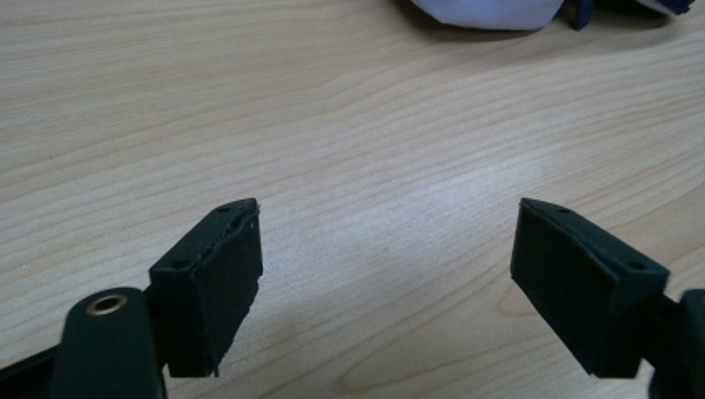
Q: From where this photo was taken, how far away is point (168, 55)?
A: 18.3 centimeters
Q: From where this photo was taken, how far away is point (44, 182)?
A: 14.0 centimeters
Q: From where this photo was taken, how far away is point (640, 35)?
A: 22.0 centimeters
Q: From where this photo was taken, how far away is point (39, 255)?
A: 12.4 centimeters
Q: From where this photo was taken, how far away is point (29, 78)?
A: 16.8 centimeters
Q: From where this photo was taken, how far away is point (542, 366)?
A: 11.6 centimeters
